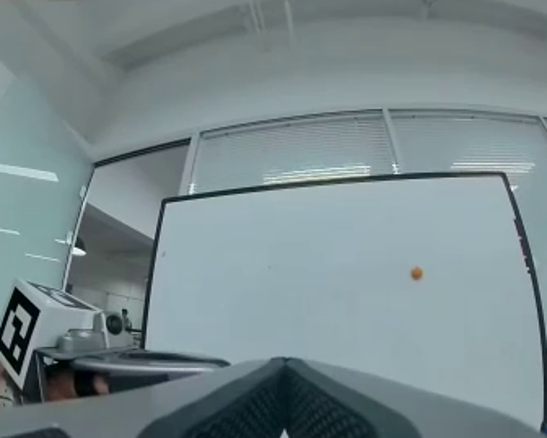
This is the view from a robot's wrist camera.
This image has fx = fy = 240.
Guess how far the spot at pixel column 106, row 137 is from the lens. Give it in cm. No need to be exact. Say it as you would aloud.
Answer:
one hundred seventy-two centimetres
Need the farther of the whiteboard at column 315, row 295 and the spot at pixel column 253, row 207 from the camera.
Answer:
the spot at pixel column 253, row 207
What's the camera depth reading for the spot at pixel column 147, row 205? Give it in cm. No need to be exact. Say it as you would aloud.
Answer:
two hundred fifty-four centimetres
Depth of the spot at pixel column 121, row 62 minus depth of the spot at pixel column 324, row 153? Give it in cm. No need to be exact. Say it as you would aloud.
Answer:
seventy-two centimetres
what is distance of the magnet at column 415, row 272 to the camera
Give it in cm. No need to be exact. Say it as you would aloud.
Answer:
fifty-nine centimetres
